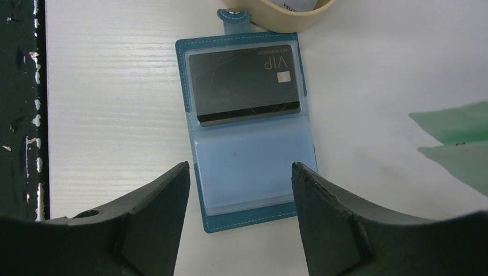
(1) At the same range, which of the thin credit card at (244, 83) or the blue card holder at (246, 149) would return more points to a depth camera? Return JSON.
Solution: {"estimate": "the blue card holder"}
(2) True or false: the thin credit card at (244, 83) is not larger than the blue card holder at (246, 149) in real life? Return JSON.
Solution: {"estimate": "true"}
